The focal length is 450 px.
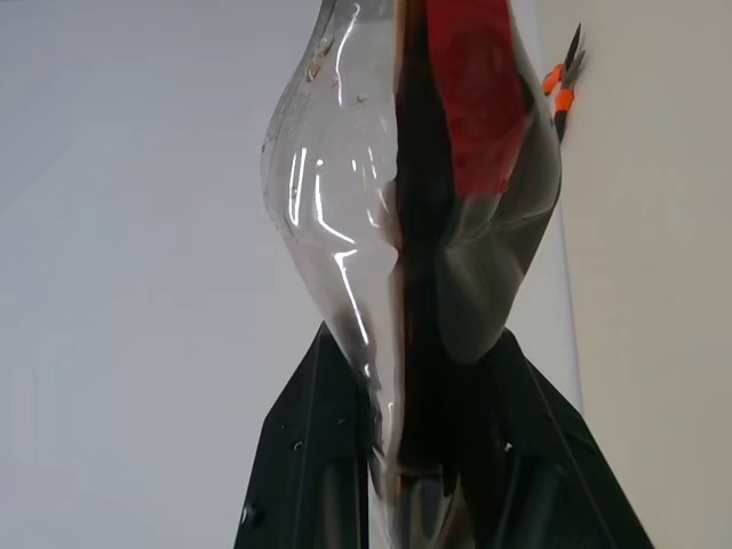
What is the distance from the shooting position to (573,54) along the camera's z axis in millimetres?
540

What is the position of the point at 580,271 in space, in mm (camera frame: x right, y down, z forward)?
(248, -7, 516)

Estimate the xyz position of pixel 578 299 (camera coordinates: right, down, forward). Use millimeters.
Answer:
(246, 25, 518)

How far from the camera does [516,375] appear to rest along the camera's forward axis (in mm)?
68

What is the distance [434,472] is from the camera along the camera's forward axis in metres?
0.072

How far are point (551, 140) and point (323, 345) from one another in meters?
0.048

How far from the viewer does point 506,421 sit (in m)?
0.063

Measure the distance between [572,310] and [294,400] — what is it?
0.531 metres

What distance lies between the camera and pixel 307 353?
7.3cm

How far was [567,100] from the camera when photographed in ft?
1.791

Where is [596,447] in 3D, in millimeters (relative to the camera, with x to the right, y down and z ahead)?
(33, 24, 63)

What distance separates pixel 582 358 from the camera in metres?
0.501

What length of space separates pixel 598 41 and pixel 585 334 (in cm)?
32.2

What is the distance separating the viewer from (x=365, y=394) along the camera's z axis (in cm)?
6.7

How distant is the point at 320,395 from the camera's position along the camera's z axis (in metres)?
0.066
